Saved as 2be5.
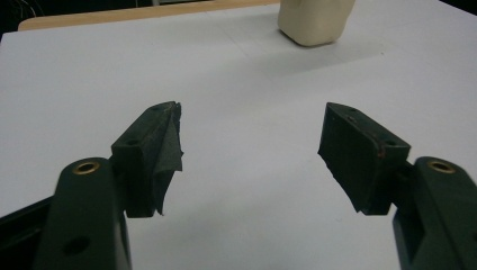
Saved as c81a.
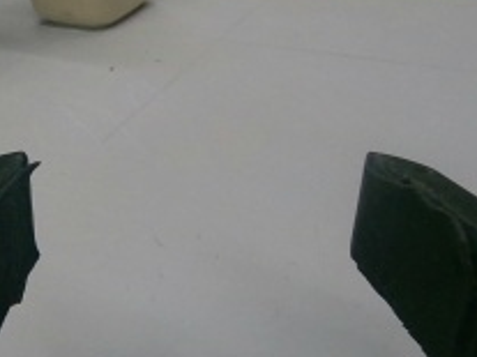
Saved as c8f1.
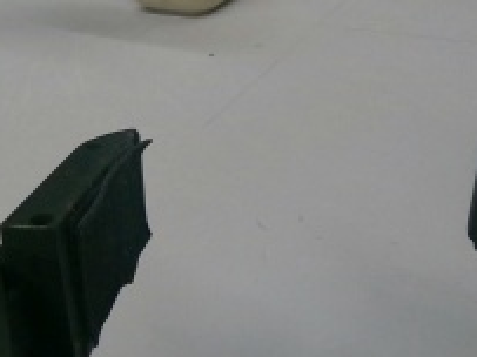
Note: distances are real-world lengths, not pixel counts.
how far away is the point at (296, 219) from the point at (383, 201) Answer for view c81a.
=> roughly 10.6 centimetres
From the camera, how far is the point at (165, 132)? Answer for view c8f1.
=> roughly 25.9 centimetres
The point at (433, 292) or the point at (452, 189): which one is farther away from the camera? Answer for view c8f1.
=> the point at (452, 189)
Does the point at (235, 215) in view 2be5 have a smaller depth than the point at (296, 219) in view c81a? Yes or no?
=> yes
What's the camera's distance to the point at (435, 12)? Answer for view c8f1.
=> roughly 32.4 centimetres
